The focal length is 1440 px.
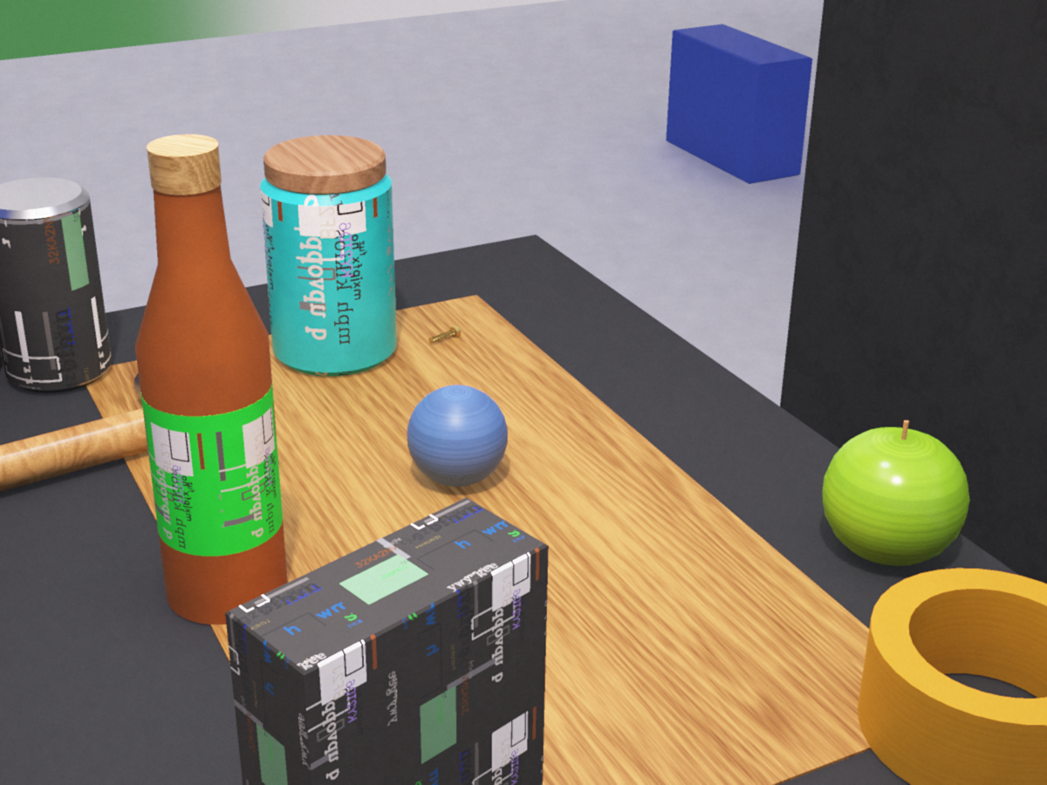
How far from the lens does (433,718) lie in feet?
1.452

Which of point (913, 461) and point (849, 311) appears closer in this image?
point (913, 461)

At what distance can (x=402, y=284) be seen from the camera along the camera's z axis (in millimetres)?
1068

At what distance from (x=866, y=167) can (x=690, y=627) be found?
0.626 meters

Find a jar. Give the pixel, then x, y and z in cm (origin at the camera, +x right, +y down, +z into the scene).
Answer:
(329, 254), at (-11.9, -8.5, 88.6)

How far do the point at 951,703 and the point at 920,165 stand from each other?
2.177 ft

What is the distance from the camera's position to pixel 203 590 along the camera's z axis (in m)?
0.689

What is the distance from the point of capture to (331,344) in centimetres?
91.5

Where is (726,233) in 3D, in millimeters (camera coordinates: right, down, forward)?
(505, -397, 3589)

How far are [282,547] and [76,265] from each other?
0.275 meters

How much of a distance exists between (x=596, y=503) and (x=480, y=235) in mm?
2794

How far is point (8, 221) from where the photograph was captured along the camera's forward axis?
85.0cm

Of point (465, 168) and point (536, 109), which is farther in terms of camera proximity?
point (536, 109)

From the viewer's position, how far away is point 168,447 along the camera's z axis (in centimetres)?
65.5

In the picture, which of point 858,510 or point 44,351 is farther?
point 44,351

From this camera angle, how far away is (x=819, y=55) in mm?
1232

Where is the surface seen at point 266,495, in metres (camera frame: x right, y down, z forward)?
(-0.122, 0.049, 0.682)

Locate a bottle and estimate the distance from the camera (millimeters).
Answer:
(207, 398), 641 millimeters

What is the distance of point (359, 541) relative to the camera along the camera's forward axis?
76.3 centimetres
